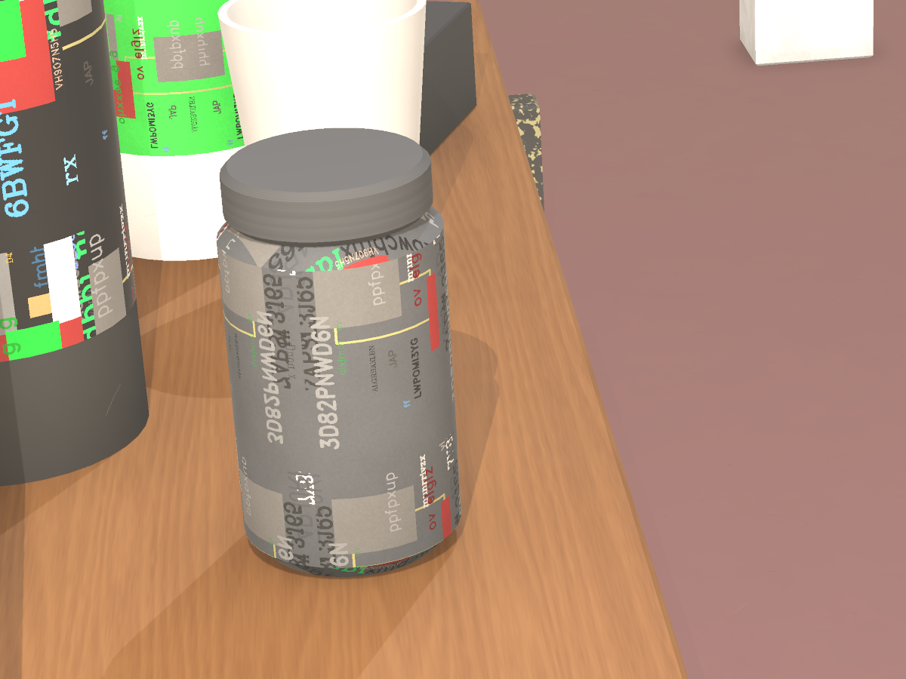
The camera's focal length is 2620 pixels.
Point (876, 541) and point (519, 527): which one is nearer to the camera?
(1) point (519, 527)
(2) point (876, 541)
(1) point (519, 527)
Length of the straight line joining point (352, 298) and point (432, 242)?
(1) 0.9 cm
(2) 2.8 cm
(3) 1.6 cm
(2) 2.8 cm
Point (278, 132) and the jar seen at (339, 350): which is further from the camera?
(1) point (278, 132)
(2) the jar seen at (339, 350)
(1) point (278, 132)
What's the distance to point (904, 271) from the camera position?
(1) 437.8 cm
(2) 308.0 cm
(2) 308.0 cm
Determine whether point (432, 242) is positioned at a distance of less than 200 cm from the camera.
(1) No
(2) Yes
(2) Yes
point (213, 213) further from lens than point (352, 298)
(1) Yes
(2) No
(1) Yes
